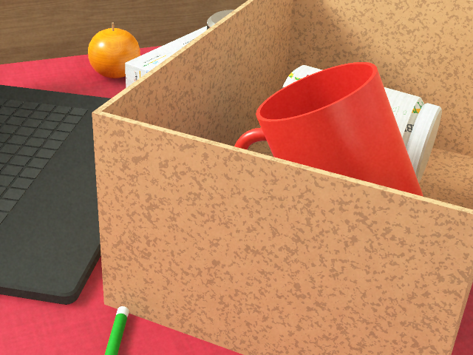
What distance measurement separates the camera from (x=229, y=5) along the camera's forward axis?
125.4 cm

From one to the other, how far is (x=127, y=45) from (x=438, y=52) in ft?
1.210

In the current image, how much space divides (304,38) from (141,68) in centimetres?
19.7

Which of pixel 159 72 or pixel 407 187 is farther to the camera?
pixel 159 72

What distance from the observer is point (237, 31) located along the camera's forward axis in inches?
27.59

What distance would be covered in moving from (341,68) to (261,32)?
202 millimetres

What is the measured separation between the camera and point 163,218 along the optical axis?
0.532m

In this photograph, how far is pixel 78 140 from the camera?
795 millimetres

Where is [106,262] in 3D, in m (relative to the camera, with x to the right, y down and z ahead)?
(-0.099, 0.065, 0.579)

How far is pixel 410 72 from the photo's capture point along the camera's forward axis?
80.5 cm

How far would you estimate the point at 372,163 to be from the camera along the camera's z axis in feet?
1.713

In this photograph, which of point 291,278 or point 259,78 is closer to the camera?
point 291,278

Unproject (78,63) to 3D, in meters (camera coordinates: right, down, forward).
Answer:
(-0.204, -0.147, 0.988)

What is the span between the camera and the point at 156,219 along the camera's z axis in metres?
0.535

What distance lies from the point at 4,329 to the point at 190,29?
0.769 m

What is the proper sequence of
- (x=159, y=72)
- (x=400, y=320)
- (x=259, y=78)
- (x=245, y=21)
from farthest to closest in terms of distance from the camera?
(x=259, y=78)
(x=245, y=21)
(x=159, y=72)
(x=400, y=320)

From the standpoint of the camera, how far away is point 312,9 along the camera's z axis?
0.818 metres

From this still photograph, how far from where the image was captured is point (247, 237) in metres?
0.507

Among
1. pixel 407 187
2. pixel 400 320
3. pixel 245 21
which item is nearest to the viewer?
pixel 400 320

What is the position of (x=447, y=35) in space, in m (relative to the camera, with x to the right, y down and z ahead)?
(0.213, -0.143, 0.770)

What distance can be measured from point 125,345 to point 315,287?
157 millimetres

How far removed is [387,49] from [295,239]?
378 mm

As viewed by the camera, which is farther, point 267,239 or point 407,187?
point 407,187
